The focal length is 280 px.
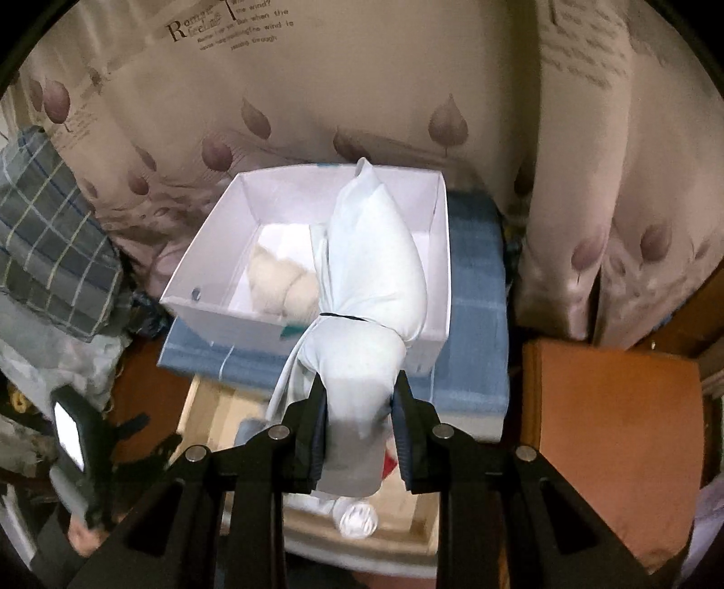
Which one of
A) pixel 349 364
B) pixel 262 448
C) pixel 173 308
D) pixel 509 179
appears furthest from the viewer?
pixel 509 179

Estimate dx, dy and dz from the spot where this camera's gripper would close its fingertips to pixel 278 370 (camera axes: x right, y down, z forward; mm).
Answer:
(-101, 41, 194)

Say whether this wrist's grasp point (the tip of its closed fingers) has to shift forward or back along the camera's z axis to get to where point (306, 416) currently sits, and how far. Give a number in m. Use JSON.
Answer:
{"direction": "back", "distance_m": 0.045}

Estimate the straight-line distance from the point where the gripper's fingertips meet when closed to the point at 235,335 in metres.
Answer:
0.220

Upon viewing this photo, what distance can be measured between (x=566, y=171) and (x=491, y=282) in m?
0.201

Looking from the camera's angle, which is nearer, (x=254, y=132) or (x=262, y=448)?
(x=262, y=448)

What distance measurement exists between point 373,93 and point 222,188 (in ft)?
1.376

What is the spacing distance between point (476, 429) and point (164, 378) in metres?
1.019

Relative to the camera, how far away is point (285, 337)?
268 mm

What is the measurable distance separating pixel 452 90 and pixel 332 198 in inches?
9.12

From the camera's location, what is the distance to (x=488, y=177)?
0.364 meters

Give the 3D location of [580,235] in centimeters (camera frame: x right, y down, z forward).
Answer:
(26.6, -8.7, 24.9)

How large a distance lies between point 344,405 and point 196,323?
10.56 inches

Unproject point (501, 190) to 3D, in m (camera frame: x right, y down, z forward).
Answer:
(0.229, -0.191, 0.379)

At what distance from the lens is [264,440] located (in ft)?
0.237

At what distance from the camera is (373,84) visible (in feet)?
0.850

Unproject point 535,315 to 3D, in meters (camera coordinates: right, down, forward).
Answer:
(0.329, 0.015, 0.448)

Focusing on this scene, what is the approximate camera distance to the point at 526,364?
299 mm

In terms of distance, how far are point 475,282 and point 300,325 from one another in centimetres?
26.5

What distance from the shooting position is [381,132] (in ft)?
1.090

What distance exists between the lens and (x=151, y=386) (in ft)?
2.613

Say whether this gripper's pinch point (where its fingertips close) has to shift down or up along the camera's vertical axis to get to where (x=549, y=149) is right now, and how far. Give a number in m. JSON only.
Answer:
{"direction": "up", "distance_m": 0.205}

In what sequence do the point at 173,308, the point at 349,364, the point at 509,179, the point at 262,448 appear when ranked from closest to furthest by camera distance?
the point at 262,448 < the point at 349,364 < the point at 173,308 < the point at 509,179

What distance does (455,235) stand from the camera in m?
0.419

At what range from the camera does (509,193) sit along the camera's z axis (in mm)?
382

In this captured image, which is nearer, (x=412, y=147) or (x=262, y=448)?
(x=262, y=448)

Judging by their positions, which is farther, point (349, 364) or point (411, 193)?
point (411, 193)
